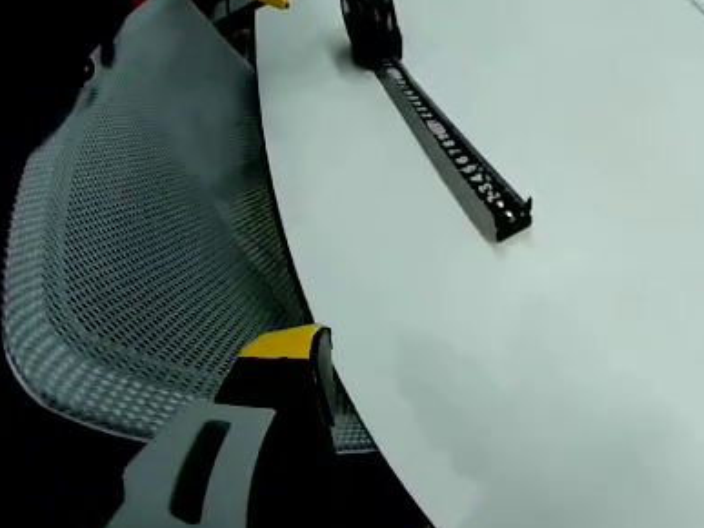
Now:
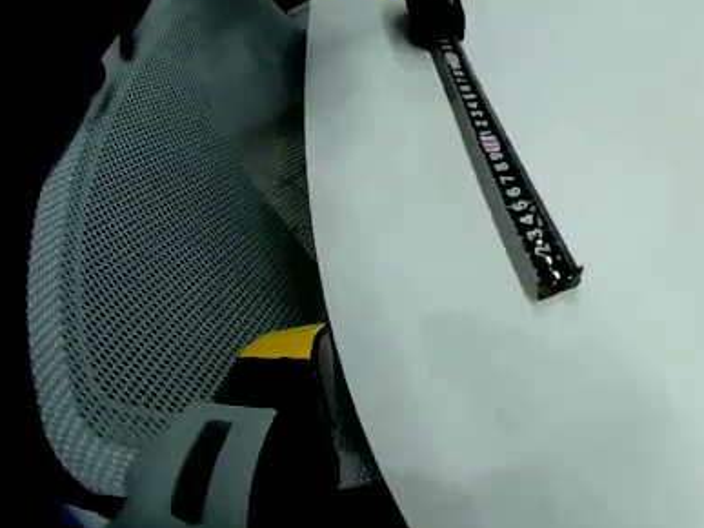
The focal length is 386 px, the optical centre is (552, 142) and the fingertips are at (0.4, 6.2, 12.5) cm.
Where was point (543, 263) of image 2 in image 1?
[497, 211]
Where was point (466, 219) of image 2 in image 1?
[429, 205]
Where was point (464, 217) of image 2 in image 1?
[427, 203]
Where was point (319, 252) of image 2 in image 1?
[293, 255]
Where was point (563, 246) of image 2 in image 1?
[513, 192]
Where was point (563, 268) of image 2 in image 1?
[515, 208]
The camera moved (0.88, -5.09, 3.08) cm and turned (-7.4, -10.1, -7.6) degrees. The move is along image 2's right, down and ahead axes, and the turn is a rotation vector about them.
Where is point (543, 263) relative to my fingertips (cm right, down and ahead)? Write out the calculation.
Match in image 1: (497, 211)
Lens distortion: small
Without the rotation = (497, 211) rotated by (7.4, 10.1, 7.6) degrees = (560, 157)
Parallax in y = 157 - 263 = -106 px
Pixels from centre = 157 - 142 = 15 px
Depth = (focal length * move down - pixels from centre * move ahead) / parallax = (386 * (-5.09) - 15 * 3.08) / (-106) = (-1964.74 - 46.2) / (-106) = -2010.94 / (-106) = 19.0 cm
Right of the camera: about -0.5 cm
Down from the camera: about 6.1 cm
Offset = (right, down, depth) - fingertips = (-0.5, 6.1, 19.0) - (0.4, 6.2, 12.5) = (-0.9, -0.1, 6.5) cm
Between the fingers? no
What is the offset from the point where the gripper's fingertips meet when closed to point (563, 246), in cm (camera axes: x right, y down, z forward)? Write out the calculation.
Match in image 1: (513, 192)
Lens distortion: small
Without the rotation = (513, 192) rotated by (7.4, 10.1, 7.6) degrees = (578, 141)
Parallax in y = 141 - 246 = -105 px
Pixels from centre = 141 - 142 = -1 px
Depth = (focal length * move down - pixels from centre * move ahead) / parallax = (386 * (-5.09) - (-1) * 3.08) / (-105) = (-1964.74 - (-3.08)) / (-105) = -1961.66 / (-105) = 18.7 cm
Right of the camera: about 0.5 cm
Down from the camera: about 5.2 cm
Offset = (right, down, depth) - fingertips = (0.5, 5.2, 18.7) - (0.4, 6.2, 12.5) = (0.1, -1.0, 6.2) cm
Between the fingers? no
